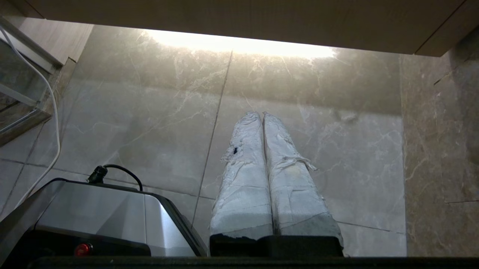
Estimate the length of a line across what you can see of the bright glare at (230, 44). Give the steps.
True size ≈ 68.2 cm
Edge pixels: (148, 37), (335, 54)
Apparent size = √((335 − 148)² + (54 − 37)²) = 188 px
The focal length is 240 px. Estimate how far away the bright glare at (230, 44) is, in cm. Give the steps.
Depth = focal length × true size ÷ apparent size = 240 × 68.2 ÷ 188 = 87.1 cm
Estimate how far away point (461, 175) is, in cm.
48.3
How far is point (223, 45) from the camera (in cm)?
86.4
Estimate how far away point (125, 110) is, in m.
0.80
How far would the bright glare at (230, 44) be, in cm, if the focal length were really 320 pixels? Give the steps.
Depth = focal length × true size ÷ apparent size = 320 × 68.2 ÷ 188 = 116.1 cm
